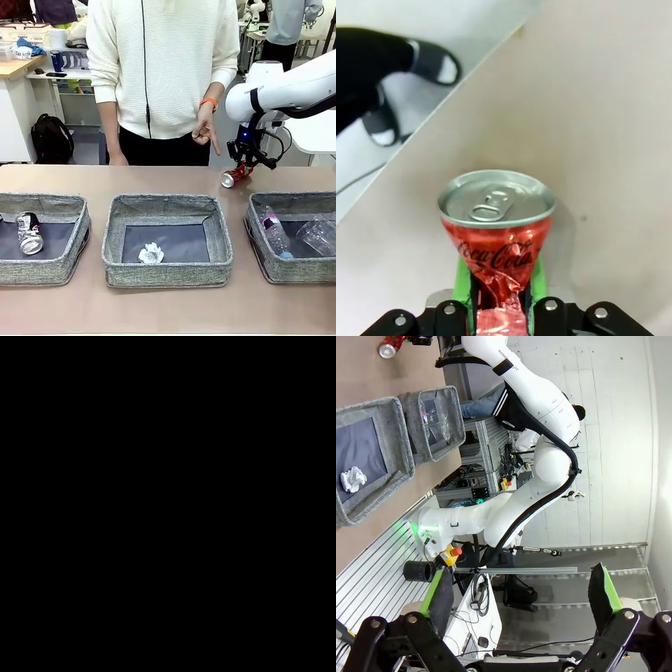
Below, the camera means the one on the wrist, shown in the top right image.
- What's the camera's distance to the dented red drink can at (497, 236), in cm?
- about 11.2 cm
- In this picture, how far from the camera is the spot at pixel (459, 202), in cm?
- about 12.9 cm
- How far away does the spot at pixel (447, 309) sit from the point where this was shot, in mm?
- about 98 mm
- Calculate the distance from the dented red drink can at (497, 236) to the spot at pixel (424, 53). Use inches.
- about 33.2 in
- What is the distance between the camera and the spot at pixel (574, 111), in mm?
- about 150 mm
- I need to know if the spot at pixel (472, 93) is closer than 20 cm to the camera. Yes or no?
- yes
